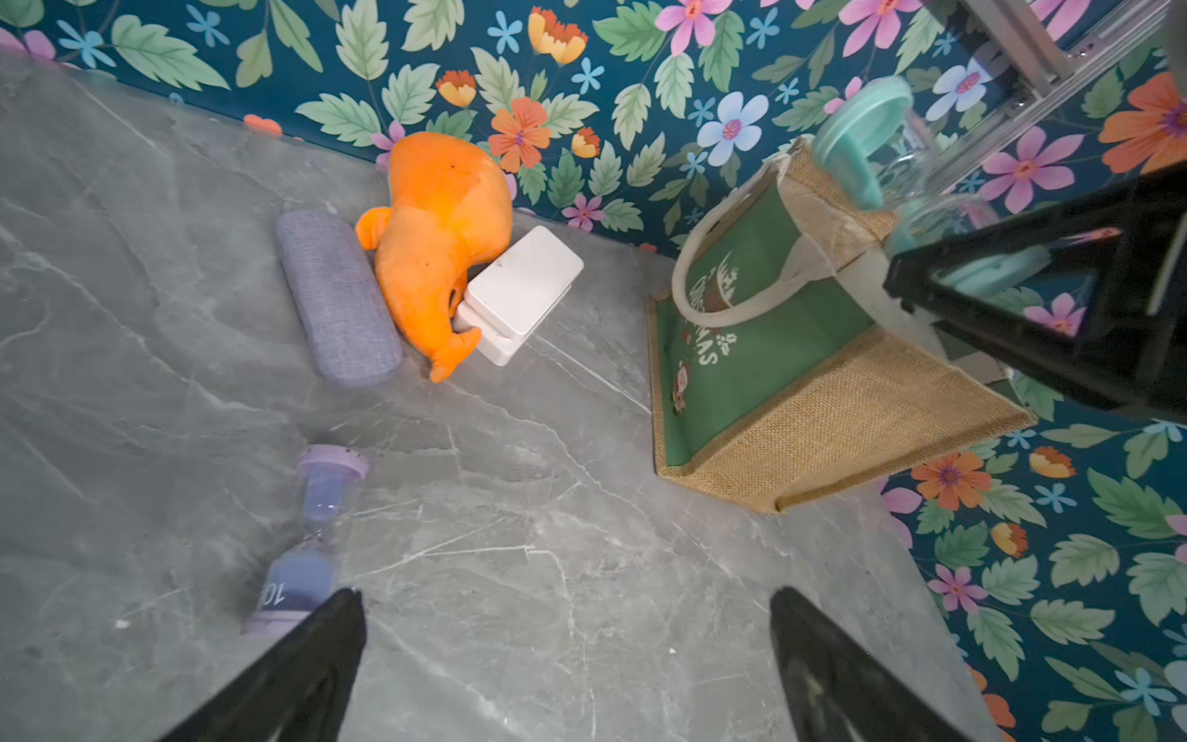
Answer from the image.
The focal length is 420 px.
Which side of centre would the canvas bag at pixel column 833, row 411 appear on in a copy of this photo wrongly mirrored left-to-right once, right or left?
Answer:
left
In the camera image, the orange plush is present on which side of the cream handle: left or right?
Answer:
left
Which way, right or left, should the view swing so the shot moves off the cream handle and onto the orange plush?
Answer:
left
